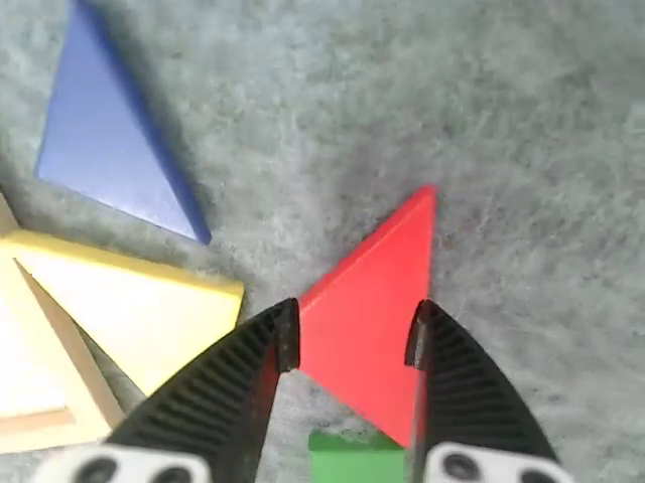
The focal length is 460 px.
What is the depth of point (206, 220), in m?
0.137
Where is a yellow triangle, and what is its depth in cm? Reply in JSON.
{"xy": [151, 314], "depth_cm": 14.5}
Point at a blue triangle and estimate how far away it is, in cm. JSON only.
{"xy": [104, 150], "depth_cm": 12.0}
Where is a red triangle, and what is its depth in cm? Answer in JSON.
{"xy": [357, 312], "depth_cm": 14.1}
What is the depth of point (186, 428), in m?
0.083
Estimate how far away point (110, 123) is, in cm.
11.7
